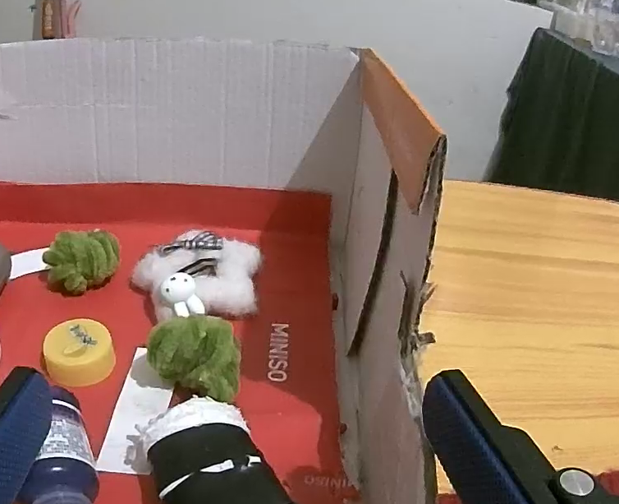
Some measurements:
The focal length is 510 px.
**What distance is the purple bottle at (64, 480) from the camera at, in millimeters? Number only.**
123

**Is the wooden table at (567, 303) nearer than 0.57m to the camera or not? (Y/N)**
Y.

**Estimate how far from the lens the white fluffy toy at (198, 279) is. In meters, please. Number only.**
0.22

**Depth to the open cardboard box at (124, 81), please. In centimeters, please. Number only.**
24

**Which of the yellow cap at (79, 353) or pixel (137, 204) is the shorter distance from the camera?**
yellow cap at (79, 353)

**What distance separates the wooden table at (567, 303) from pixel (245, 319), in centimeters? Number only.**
19

